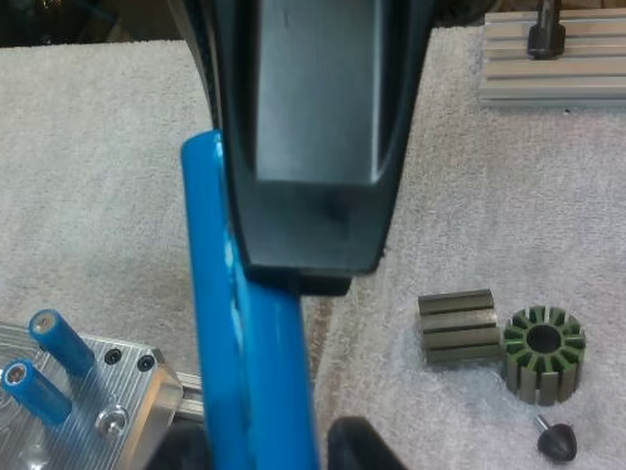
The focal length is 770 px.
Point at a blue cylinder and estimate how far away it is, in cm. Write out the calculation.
Location: (48, 328)
Endpoints: (51, 352), (74, 331)
Size in pixels = √((74 - 51)² + (352 - 331)²) = 31 px
Actual size ≈ 1.7 cm
Distance from the camera = focal length × actual size / size in pixels = 770 × 1.7 / 31 = 42.2 cm
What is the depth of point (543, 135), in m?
0.522
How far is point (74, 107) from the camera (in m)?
0.676
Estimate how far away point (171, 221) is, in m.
0.569
